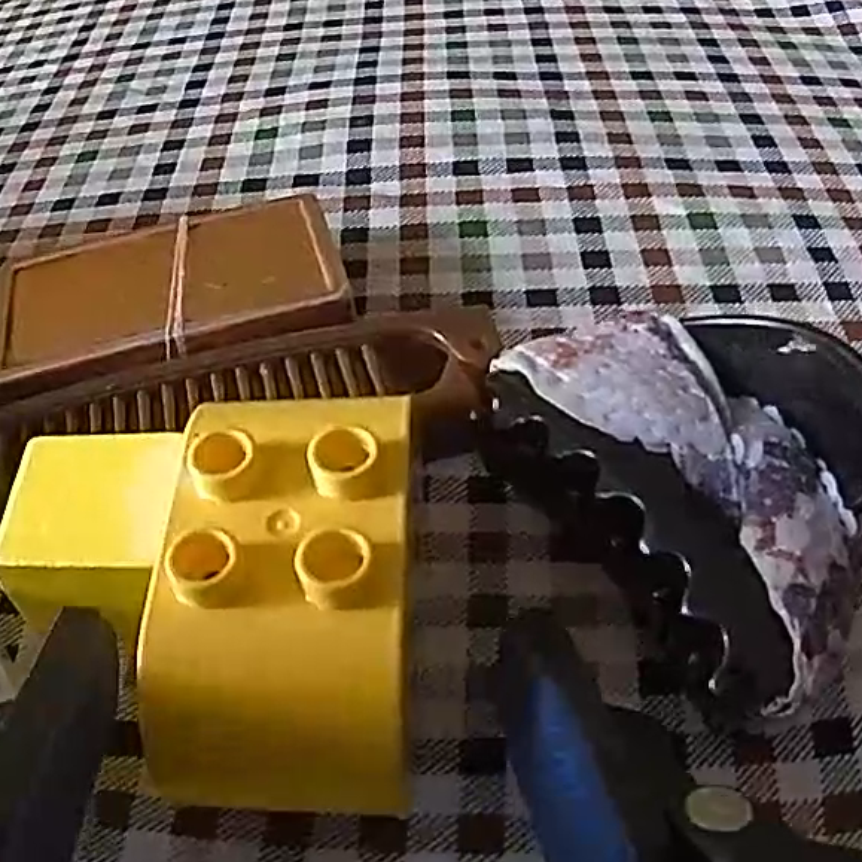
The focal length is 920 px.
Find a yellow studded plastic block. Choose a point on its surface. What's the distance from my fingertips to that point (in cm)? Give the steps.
Where the fingertips would meet: pixel (310, 644), depth: about 12.9 cm
Yellow studded plastic block: pixel (271, 667), depth: about 10.3 cm
Ahead = object depth - fingertip depth = 10.3 - 12.9 = -2.6 cm
Right of the fingertips: about -0.5 cm
Down from the fingertips: about -0.4 cm
Straight-line distance = sqrt(ahead^2 + right^2 + down^2) = sqrt((-2.6)^2 + (-0.5)^2 + (-0.4)^2) = 2.7 cm
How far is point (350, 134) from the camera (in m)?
0.240
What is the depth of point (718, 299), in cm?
17.9
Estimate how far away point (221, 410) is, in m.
0.125
